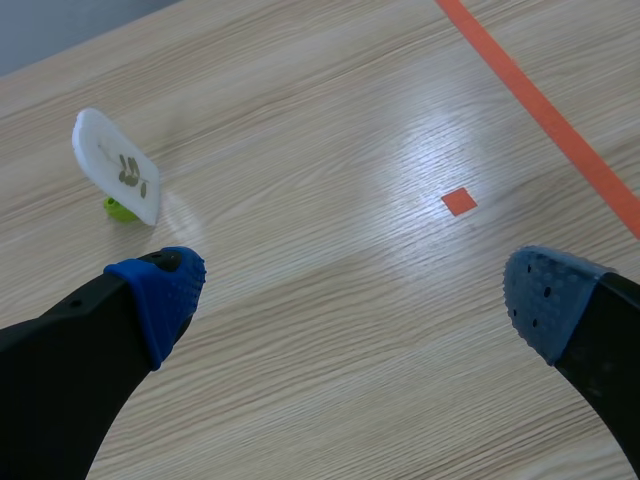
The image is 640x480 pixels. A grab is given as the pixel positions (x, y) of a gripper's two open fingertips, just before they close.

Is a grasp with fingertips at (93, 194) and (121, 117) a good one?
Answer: Yes

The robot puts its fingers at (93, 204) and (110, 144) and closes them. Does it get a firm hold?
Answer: No

